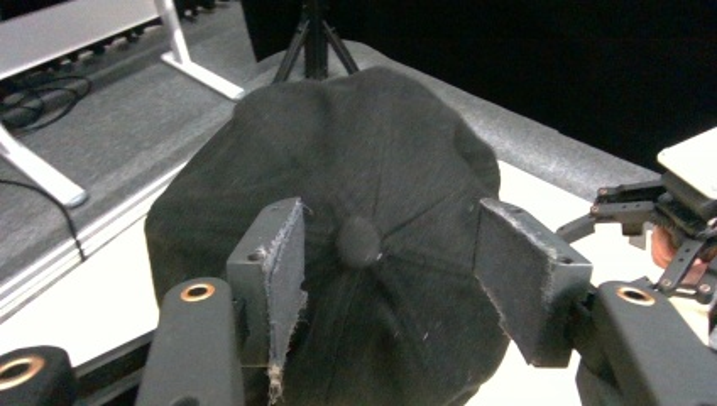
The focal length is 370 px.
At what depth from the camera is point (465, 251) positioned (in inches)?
5.93

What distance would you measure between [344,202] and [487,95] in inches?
61.07

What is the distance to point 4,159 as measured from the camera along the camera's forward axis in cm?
134.1

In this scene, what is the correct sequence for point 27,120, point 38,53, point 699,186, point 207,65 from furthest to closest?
point 207,65
point 27,120
point 38,53
point 699,186

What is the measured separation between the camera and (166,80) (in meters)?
1.714

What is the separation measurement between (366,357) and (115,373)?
108 mm

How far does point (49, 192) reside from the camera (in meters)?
1.224

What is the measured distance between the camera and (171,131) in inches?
59.18

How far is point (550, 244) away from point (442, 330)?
90mm

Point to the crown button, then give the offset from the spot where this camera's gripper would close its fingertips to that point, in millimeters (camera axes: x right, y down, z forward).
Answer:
[359,242], offset (-9, 7, 22)

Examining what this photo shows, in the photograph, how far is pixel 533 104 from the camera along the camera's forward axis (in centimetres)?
142.3

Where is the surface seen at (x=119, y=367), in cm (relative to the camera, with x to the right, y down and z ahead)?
(-4.0, 2.7, 6.1)

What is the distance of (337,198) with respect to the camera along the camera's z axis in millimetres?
144

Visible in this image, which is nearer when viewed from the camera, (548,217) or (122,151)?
(548,217)

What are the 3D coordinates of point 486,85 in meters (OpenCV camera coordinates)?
(0.522, -0.484, 1.502)

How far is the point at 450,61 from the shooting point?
5.035 ft

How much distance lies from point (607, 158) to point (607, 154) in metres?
0.015
